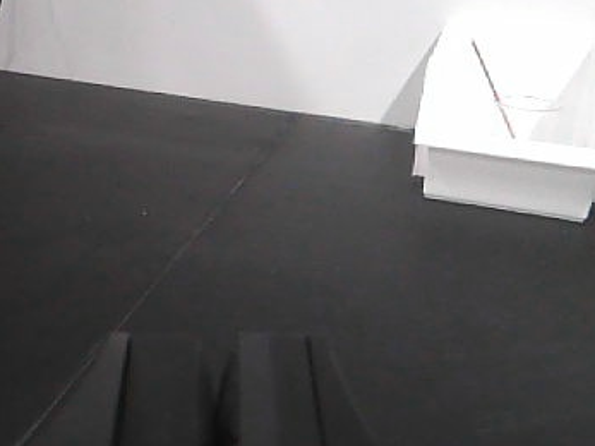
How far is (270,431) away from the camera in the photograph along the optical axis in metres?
0.092

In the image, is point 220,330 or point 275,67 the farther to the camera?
point 275,67

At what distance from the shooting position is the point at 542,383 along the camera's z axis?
0.482 meters

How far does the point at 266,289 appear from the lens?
0.548m

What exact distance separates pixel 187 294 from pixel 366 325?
0.366ft

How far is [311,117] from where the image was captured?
924mm

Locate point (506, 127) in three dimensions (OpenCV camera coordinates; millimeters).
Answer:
(201, -93, 838)

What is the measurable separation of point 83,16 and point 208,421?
922 millimetres

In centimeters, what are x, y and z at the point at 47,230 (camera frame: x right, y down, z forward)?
(-17.9, 0.6, 59.7)

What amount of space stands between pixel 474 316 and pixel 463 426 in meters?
0.119

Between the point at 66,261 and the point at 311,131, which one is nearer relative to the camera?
the point at 66,261

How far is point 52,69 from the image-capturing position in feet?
3.215

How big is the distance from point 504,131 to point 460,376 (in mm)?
405

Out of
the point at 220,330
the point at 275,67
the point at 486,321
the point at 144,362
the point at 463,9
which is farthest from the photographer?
the point at 275,67

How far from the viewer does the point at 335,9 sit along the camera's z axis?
895mm

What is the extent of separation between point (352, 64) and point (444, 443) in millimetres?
564

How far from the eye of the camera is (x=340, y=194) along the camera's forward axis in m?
0.718

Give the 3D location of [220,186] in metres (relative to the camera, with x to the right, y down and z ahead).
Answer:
(-0.065, -0.031, 0.710)

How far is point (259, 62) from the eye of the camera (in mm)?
931

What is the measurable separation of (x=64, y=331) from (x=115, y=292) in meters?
0.054

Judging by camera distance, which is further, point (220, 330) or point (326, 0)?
point (326, 0)

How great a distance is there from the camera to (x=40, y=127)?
0.809m

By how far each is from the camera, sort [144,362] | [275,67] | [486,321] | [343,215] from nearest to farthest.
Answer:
[144,362]
[486,321]
[343,215]
[275,67]
